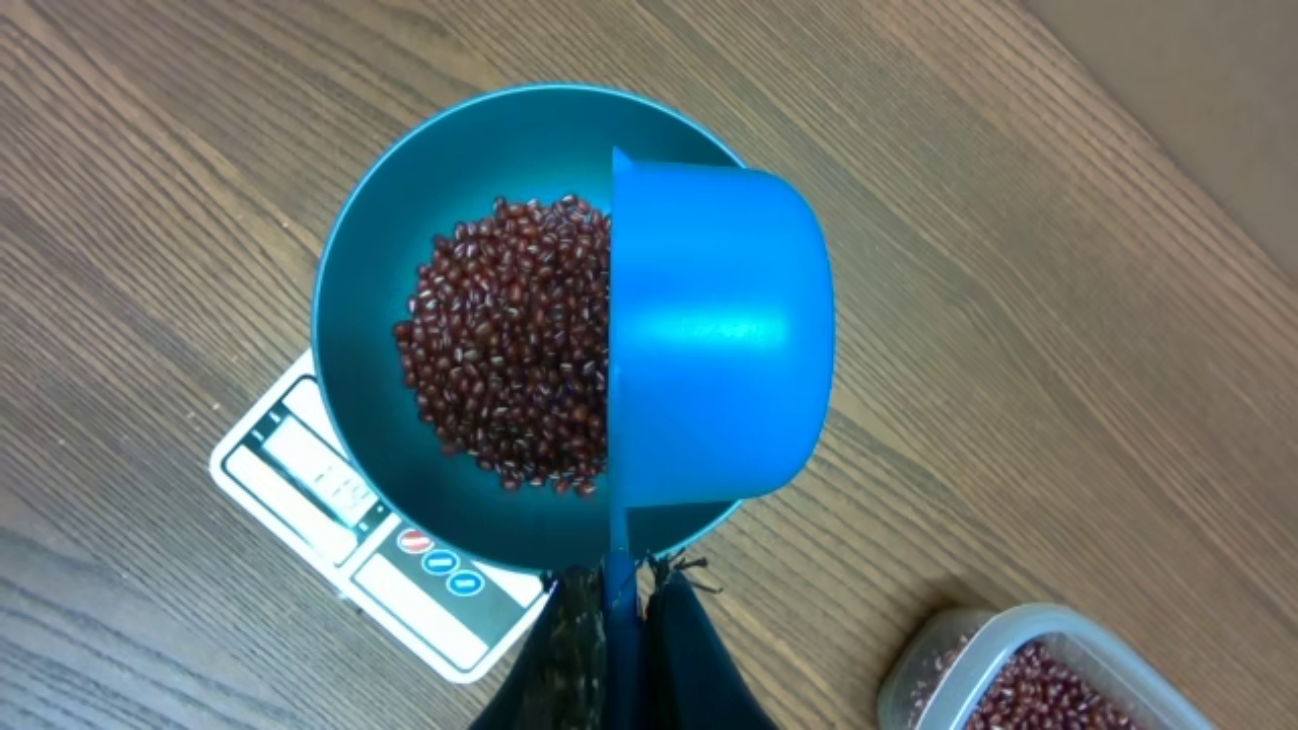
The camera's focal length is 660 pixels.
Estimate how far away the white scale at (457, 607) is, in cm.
28.6
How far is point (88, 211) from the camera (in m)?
0.288
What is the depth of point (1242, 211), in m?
0.394
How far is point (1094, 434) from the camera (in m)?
0.373
